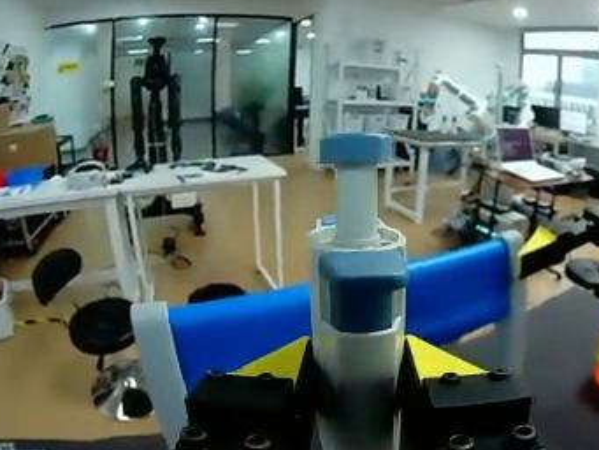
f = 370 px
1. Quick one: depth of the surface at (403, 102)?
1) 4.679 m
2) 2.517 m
1)
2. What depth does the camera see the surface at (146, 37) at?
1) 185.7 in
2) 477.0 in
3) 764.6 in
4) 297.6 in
1)
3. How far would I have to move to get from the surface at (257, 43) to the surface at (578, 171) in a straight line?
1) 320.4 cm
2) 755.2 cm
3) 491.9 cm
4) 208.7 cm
3)
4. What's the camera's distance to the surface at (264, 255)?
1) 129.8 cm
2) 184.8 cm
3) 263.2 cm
3)
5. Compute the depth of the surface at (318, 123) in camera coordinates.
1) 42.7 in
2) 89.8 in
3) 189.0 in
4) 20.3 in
3)
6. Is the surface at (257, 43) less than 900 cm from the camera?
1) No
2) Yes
2)
